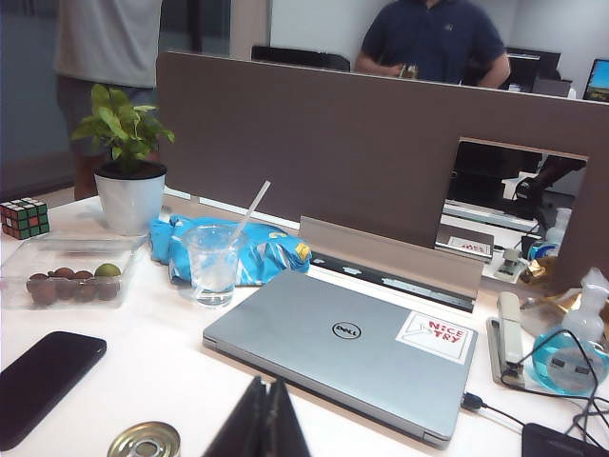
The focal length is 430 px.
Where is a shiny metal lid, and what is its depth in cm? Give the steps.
Pixel: (144, 441)
Endpoints: (114, 439), (180, 439)
Size in pixels = 180 − 114 = 66 px
True size ≈ 5.2 cm
Depth = focal length × true size / size in pixels = 430 × 5.2 / 66 = 33.9 cm
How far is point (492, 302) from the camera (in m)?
0.764
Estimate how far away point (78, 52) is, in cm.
148.4
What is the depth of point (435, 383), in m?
0.520
